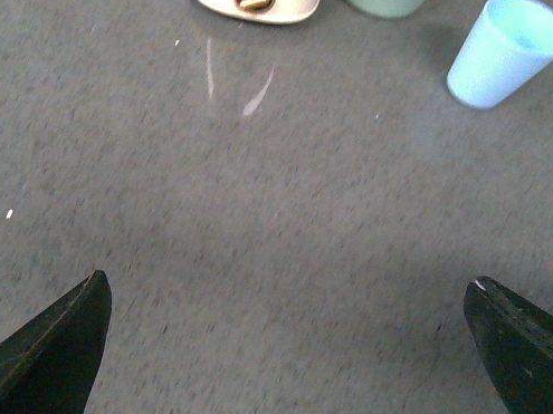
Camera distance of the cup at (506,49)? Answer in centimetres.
~38cm

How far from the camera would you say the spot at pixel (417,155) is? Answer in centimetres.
~40cm

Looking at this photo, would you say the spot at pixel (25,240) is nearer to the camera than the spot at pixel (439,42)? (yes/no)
yes

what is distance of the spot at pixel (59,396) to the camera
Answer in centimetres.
~8cm

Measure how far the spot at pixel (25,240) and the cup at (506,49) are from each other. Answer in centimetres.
~41cm

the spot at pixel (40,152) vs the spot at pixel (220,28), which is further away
the spot at pixel (220,28)

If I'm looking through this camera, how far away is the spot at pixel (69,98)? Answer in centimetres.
~36cm

